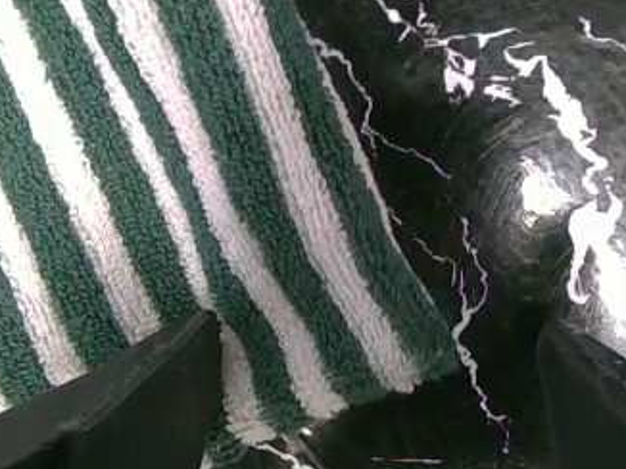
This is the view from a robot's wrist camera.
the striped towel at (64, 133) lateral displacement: Left: 6.1 cm
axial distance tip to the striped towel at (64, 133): 2.8 cm
